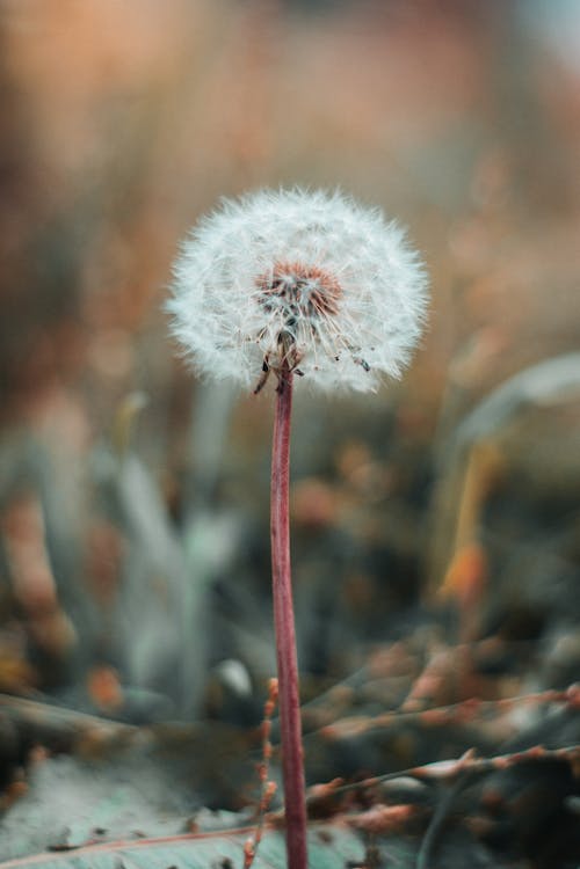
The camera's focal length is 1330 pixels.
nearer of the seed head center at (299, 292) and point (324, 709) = the seed head center at (299, 292)
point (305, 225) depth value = 250 mm
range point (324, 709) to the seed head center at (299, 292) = 132 mm
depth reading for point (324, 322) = 232 mm
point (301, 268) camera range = 234 mm
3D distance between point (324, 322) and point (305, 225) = 27 mm
